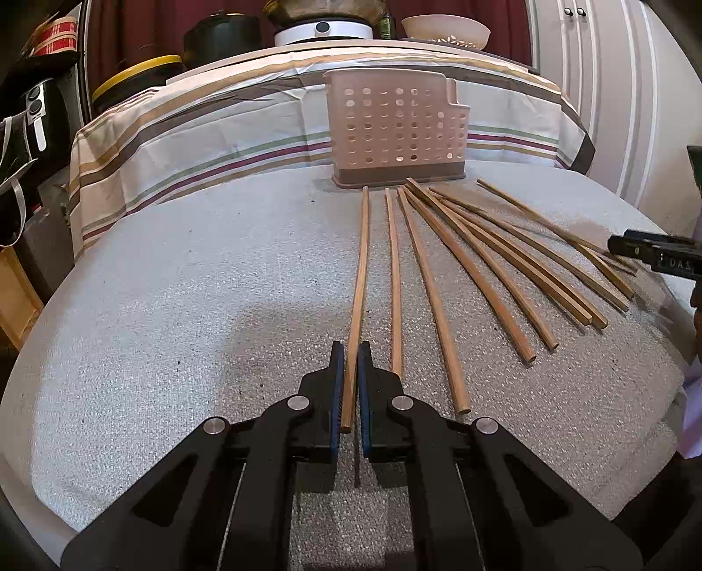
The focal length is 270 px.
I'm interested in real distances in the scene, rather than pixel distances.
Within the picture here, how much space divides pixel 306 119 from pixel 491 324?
0.461 m

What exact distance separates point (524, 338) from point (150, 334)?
233 mm

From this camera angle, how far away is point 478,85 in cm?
40.5

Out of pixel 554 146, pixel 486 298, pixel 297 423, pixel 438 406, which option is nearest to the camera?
pixel 297 423

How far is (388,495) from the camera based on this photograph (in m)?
0.080

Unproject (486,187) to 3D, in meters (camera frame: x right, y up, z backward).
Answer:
(0.174, 0.125, -0.304)

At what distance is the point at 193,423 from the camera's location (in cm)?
10.2

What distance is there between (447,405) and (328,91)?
31.7cm

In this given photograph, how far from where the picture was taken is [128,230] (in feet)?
0.979

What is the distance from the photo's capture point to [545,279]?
0.520 feet

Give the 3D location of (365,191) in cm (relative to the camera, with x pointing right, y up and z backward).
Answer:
(1.6, 10.4, -29.1)

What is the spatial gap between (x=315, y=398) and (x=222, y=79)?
0.541m

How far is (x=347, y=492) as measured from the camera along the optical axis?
0.268ft

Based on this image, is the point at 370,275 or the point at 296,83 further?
the point at 296,83

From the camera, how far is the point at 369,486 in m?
0.083

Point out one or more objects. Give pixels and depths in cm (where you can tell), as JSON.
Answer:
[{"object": "pink perforated utensil holder", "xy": [395, 127], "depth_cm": 27.7}, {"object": "striped cloth", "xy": [218, 131], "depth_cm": 41.1}, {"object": "white appliance", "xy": [321, 30]}, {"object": "grey foam mat", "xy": [198, 286], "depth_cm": 18.3}, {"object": "white cabinet", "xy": [613, 88]}, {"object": "white bowl", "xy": [445, 27]}]

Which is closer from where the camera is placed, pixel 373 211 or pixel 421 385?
pixel 421 385

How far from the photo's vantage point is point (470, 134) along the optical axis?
47.4cm
